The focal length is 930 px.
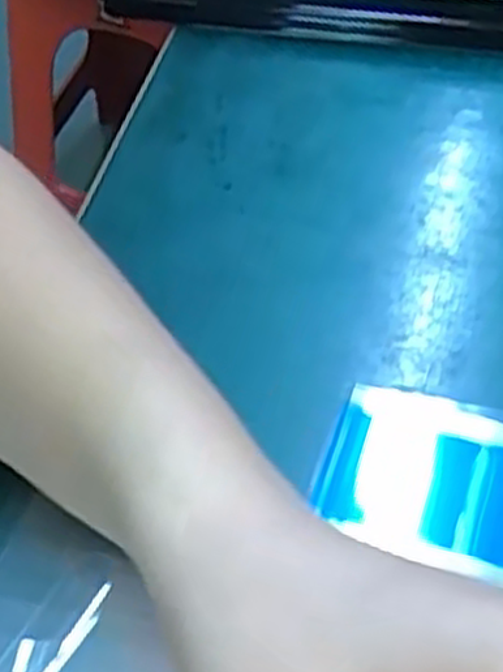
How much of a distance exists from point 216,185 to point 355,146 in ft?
0.203

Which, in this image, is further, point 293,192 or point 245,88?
point 245,88

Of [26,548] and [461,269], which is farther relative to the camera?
[461,269]

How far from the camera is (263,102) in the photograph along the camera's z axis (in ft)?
1.356

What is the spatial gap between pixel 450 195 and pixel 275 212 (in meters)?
0.070

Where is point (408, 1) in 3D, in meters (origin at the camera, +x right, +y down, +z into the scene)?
(0.069, -0.145, 0.420)

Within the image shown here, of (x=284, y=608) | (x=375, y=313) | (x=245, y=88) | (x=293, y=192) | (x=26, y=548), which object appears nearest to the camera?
(x=284, y=608)

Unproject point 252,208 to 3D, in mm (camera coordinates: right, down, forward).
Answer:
(0, -50, 377)

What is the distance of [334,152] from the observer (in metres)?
0.396

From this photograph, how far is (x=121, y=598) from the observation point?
0.913 ft

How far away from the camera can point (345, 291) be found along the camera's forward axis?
35.0 cm

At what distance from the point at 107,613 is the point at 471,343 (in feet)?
0.522

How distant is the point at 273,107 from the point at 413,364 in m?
0.144

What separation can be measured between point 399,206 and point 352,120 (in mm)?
53

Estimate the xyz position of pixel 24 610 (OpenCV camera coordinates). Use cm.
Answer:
(-6.9, 8.3, 27.5)

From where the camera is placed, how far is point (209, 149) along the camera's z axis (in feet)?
1.287

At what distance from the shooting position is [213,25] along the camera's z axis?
44.1 centimetres

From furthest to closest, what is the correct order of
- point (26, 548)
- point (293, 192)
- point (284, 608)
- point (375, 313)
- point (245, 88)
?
point (245, 88) → point (293, 192) → point (375, 313) → point (26, 548) → point (284, 608)

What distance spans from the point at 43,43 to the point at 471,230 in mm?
824

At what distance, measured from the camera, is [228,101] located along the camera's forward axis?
422 millimetres

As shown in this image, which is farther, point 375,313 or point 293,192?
point 293,192

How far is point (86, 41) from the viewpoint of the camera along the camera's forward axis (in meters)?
1.331

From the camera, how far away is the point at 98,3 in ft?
3.182
